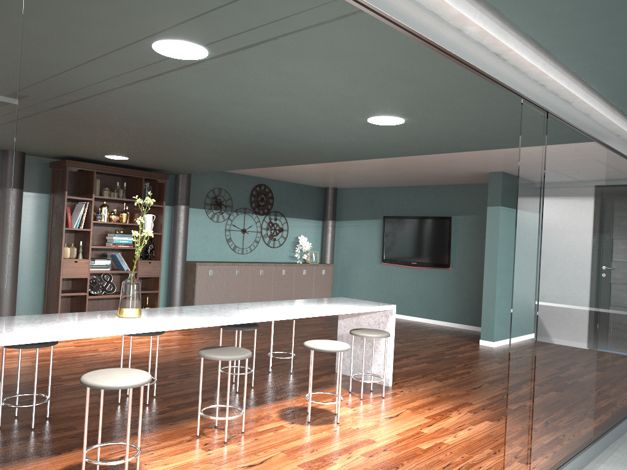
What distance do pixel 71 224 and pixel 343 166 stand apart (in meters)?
3.43

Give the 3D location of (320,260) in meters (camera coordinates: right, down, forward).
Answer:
(0.13, 0.47, 10.14)

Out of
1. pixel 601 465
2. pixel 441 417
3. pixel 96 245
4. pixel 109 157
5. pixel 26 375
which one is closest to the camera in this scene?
pixel 601 465

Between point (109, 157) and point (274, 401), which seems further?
point (109, 157)

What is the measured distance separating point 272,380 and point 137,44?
3079 millimetres

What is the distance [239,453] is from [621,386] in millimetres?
2624

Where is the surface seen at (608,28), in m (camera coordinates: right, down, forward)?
(1.07, -0.75, 1.97)

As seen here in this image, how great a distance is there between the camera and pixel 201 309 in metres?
3.68

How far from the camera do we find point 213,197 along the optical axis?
8.32 metres

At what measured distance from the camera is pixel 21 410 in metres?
3.54

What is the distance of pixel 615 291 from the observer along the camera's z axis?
11.6 ft

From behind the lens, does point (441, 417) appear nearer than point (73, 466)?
No

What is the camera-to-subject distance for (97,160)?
6508 mm

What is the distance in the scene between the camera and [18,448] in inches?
116

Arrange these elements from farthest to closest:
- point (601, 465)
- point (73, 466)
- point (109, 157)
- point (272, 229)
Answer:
point (272, 229), point (109, 157), point (601, 465), point (73, 466)

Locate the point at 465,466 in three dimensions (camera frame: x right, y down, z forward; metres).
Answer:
(0.84, 1.29, 3.02)

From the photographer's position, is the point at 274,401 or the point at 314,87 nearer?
the point at 314,87

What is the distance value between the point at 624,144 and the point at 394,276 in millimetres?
5878

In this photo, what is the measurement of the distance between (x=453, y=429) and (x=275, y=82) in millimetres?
2506

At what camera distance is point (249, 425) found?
11.5 ft

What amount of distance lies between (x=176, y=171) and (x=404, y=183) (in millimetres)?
3623

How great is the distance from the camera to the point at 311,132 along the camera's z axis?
4130mm

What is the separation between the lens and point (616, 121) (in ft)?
10.2
